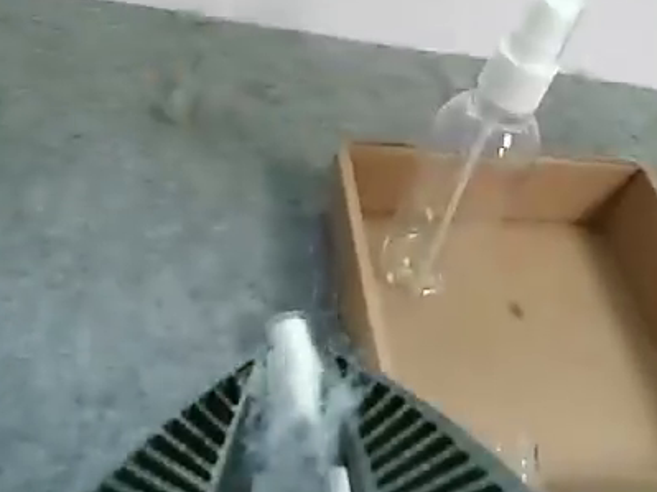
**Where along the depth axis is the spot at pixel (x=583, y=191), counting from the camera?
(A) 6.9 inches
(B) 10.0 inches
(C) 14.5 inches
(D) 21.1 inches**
C

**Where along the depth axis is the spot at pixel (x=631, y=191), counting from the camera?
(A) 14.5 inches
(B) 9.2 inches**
A

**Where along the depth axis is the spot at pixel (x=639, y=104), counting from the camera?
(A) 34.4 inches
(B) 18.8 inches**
B

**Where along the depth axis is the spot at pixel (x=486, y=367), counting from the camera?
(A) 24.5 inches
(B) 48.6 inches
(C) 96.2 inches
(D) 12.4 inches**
D

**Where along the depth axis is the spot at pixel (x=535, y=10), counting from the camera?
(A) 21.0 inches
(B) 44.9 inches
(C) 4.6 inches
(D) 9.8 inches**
D

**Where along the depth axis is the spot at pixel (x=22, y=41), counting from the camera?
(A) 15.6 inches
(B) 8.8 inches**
A

